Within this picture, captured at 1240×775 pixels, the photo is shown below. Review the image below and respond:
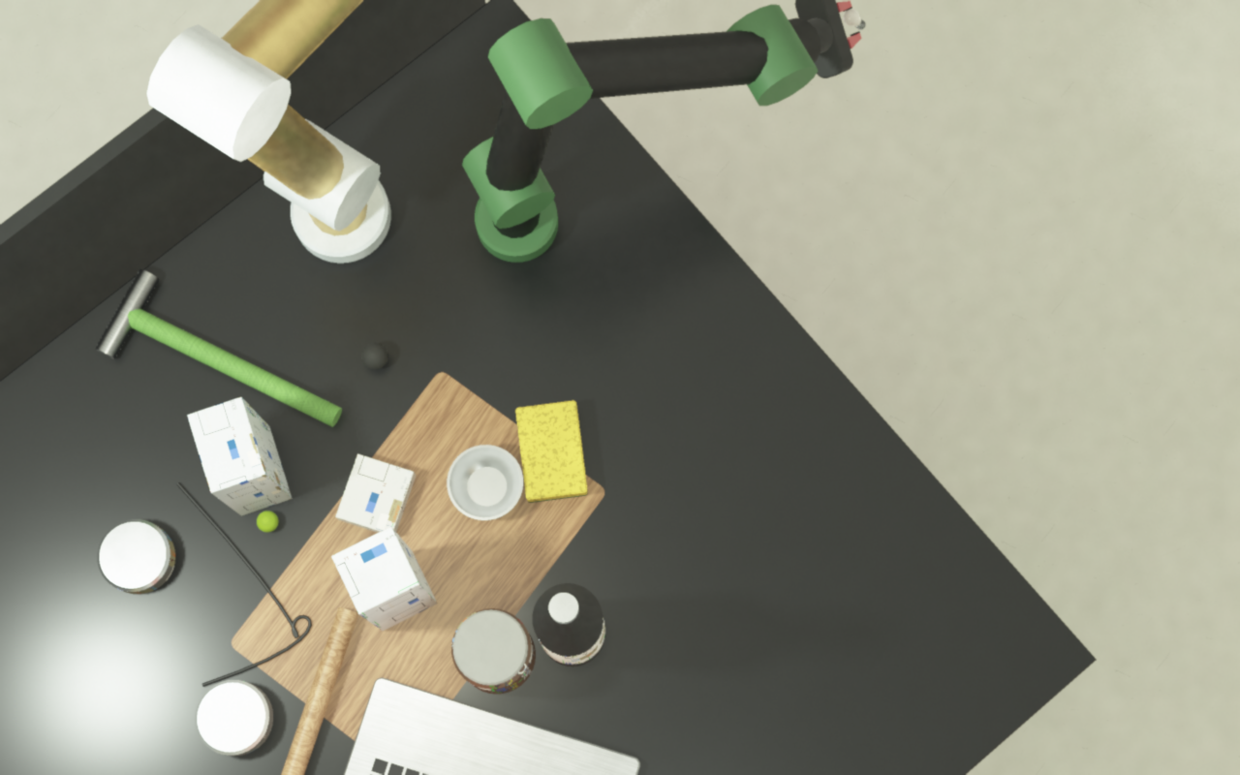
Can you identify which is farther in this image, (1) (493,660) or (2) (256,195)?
(2) (256,195)

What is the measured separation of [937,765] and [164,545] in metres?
0.929

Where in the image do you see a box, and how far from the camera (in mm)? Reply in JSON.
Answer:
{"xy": [384, 579], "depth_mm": 2090}

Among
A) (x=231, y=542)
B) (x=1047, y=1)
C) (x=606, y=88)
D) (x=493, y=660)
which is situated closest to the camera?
(x=606, y=88)

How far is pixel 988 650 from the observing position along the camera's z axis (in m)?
2.267

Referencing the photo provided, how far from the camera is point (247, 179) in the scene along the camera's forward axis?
8.417 feet

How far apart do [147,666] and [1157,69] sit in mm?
1971

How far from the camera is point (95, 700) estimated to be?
2.263m

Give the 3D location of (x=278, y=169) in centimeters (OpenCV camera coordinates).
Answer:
(-35.4, -22.6, 202.2)

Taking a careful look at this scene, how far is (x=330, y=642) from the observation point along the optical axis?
2.251 metres

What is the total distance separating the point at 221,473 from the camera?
7.040 ft

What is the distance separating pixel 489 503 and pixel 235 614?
323 millimetres

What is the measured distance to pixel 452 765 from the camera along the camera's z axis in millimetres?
2232

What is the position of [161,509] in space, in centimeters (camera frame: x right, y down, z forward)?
(-54.3, 14.4, 231.1)

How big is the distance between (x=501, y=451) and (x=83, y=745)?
1.929 feet

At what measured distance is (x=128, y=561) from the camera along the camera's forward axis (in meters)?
2.263

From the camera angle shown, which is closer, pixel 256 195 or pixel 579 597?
pixel 579 597

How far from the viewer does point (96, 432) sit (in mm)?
2331
